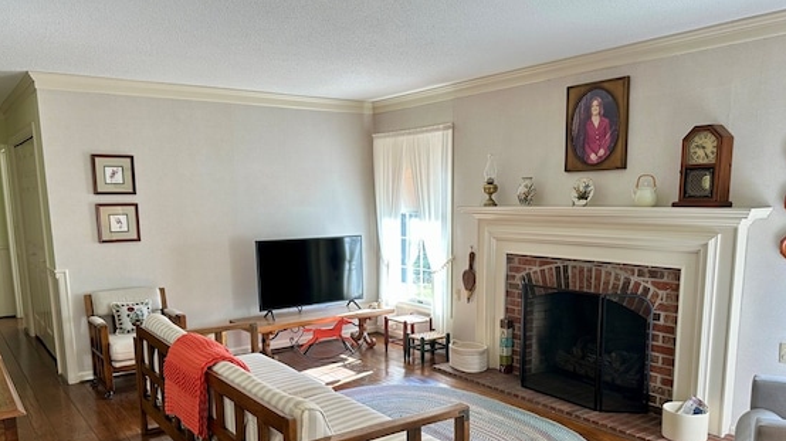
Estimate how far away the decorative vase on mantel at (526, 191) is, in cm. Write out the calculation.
Opposite edges: (530, 176), (522, 206)
True span ≈ 23.9 cm
Span in the image = sqrt((530 - 522)^2 + (206 - 176)^2) = 31 px
Focal length ≈ 620 px
Distance from the camera = focal length * true span / span in the image = 620 * 23.9 / 31 = 478.0 cm
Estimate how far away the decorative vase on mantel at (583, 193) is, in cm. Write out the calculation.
Opposite edges: (583, 177), (583, 206)
True span ≈ 21.1 cm
Span in the image = 206 - 177 = 29 px
Distance from the camera = focal length * true span / span in the image = 620 * 21.1 / 29 = 451.1 cm
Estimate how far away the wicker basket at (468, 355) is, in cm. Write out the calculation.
Opposite edges: (449, 357), (488, 357)
True span ≈ 33.4 cm
Span in the image = 488 - 449 = 39 px
Distance from the camera = focal length * true span / span in the image = 620 * 33.4 / 39 = 531.0 cm
